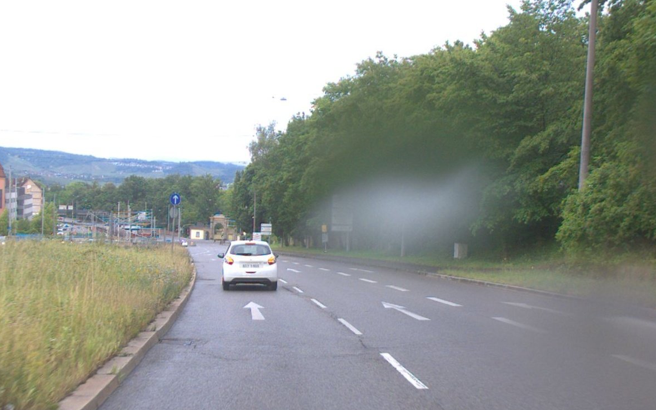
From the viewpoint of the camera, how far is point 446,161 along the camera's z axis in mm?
42411

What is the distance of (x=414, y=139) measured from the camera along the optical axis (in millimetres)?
51535

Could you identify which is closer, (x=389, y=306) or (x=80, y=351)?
(x=80, y=351)

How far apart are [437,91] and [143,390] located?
42428mm

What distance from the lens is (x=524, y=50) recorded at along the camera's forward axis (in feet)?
137

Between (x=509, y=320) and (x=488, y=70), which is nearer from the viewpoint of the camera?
(x=509, y=320)

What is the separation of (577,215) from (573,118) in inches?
481

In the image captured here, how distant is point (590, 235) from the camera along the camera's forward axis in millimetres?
28800

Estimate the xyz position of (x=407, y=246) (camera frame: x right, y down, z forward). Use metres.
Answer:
(5.64, 2.84, 63.60)

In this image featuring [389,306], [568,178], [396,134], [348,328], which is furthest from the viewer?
[396,134]

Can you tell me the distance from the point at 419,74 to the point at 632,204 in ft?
95.1

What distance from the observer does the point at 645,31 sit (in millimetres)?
22233

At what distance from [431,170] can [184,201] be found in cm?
1321

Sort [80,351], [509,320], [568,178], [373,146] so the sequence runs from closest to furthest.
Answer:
[80,351]
[509,320]
[568,178]
[373,146]

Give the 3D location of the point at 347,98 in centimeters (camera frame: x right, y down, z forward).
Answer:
(175, -909, 8049)

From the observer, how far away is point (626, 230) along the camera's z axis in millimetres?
25359

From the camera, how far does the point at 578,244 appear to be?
28962 millimetres

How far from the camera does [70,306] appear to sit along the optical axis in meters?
11.2

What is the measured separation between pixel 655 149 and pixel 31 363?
651 inches

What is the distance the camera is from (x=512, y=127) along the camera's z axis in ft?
140

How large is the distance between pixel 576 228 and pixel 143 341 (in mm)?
19280

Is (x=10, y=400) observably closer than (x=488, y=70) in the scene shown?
Yes

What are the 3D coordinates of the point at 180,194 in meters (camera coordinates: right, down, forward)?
(-7.75, -0.52, 47.05)
